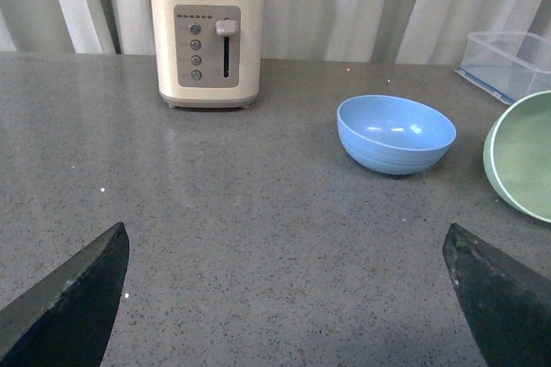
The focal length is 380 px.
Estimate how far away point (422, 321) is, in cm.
28.3
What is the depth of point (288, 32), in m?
0.752
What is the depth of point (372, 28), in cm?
75.0
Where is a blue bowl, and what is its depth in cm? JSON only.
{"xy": [397, 137], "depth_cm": 48.7}
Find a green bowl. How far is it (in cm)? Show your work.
Location: (518, 141)
Edge pixels: (516, 101), (516, 209)
Size in the image = 209 - 101 = 108 px
Real size: about 11.4 cm
Distance = focal length * real size / size in the image = 380 * 11.4 / 108 = 40.1 cm
